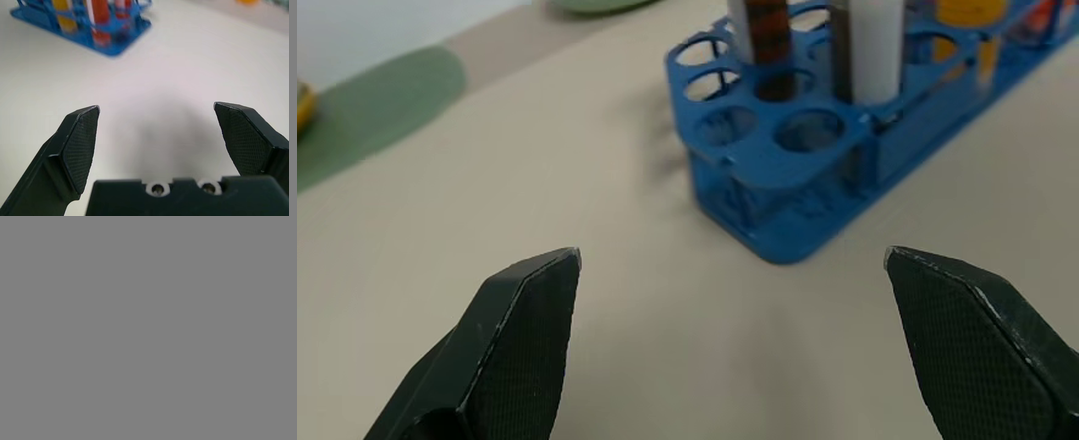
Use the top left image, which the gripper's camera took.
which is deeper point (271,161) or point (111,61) Point (111,61)
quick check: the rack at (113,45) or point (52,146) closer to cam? Point (52,146)
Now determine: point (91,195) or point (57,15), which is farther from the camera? Point (57,15)
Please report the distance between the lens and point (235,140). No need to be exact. 8cm
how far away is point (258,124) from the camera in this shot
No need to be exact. 7cm
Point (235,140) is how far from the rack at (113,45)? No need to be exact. 25cm
